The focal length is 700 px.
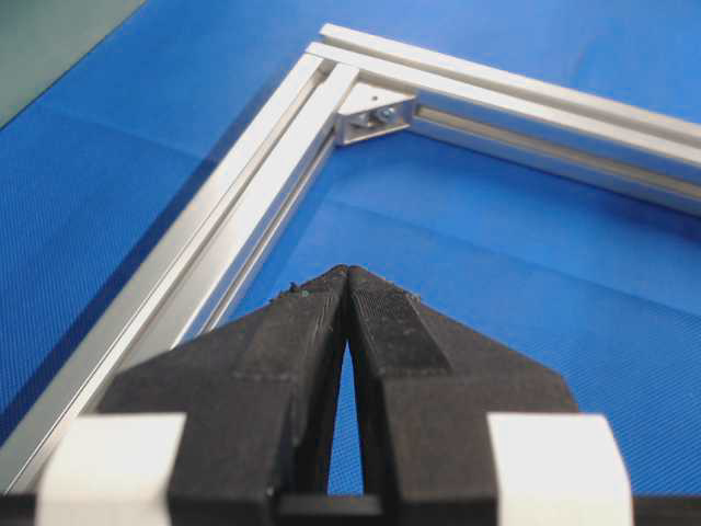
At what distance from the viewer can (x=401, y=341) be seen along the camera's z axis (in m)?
0.09

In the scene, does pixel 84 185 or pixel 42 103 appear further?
pixel 42 103

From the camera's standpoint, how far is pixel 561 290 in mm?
287

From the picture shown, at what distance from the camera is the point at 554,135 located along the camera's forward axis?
32.2 centimetres

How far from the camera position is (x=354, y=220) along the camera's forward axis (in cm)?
30.6

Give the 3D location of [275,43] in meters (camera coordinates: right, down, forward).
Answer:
(-0.035, -0.121, 0.391)

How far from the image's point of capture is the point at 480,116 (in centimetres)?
33.1

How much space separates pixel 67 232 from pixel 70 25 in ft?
0.53

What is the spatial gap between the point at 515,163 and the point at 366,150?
7.2 cm

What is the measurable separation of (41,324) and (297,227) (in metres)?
0.11

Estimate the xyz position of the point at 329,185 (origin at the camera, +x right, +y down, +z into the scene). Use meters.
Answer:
(-0.004, -0.033, 0.319)

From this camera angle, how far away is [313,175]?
0.32m

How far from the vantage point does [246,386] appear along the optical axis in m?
0.07

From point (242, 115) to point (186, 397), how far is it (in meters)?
0.29

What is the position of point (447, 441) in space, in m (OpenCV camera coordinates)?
(0.010, 0.017, 0.067)

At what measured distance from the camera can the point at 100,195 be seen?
12.09 inches

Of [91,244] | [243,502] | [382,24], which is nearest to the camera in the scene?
[243,502]

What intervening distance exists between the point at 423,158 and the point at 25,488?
0.22 meters

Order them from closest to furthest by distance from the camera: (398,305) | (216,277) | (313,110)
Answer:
(398,305) → (216,277) → (313,110)

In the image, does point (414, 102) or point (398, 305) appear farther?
point (414, 102)

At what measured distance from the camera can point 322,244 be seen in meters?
0.30

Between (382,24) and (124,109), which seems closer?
(124,109)

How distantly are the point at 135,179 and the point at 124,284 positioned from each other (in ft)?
0.20
